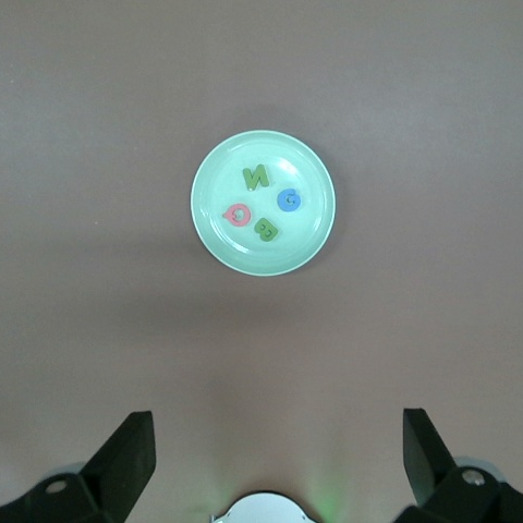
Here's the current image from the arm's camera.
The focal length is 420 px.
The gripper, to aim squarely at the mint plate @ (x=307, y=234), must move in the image up.
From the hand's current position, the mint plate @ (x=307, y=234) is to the right.
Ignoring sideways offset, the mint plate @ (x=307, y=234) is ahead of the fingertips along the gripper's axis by 45 centimetres.
